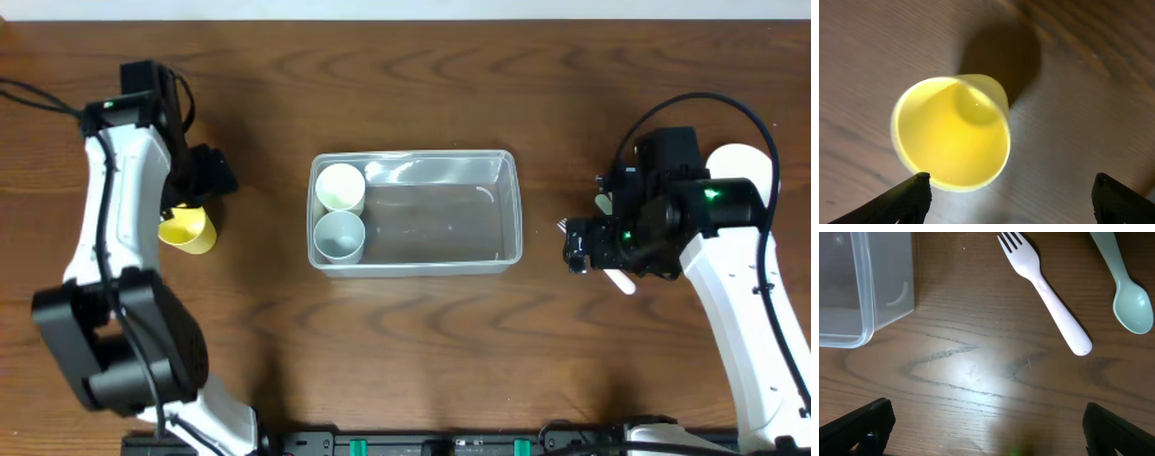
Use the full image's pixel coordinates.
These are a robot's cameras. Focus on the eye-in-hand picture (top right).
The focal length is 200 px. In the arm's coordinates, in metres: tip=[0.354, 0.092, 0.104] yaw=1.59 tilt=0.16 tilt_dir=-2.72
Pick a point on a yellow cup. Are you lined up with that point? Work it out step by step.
Yellow cup: pixel (954, 134)
Going straight down, the gripper lands at: (1015, 110)
Gap right in the image ≈ -0.053 m
Gap up in the image ≈ -0.014 m
Image right, in the arm's axes = (cos(yaw), sin(yaw)) = (cos(1.59), sin(1.59)) = (-0.019, 1.000)
Image up, in the arm's axes = (-sin(yaw), cos(yaw)) = (-1.000, -0.019)
Move = gap right * image right + gap up * image up = -0.053 * (-0.019, 1.000) + (-0.014) * (-1.000, -0.019) = (0.015, -0.053) m
New position = tip + move = (0.354, 0.092) + (0.015, -0.053) = (0.369, 0.039) m
Length of the move = sqrt(0.015^2 + (-0.053)^2) = 0.055 m
Lined up (within 0.02 m)? 0.055 >= 0.02, so no
